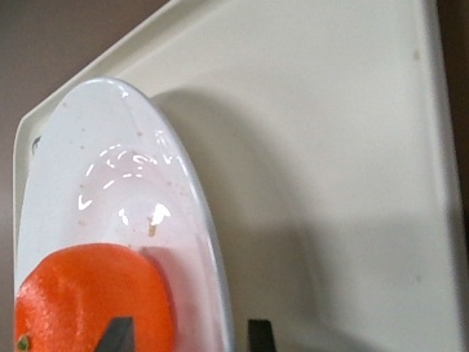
Locate a cream tray and estimate the distance from the camera (centimetres). Not visible? Then just say 'missing'. (324,113), 16.9 cm
To point the jaws dead-on at the white plate at (119,179), how much should they move horizontally and vertically in the gripper frame? Answer in centimetres. Not visible? Then just say 'missing'. 4.2 cm left; 4.2 cm up
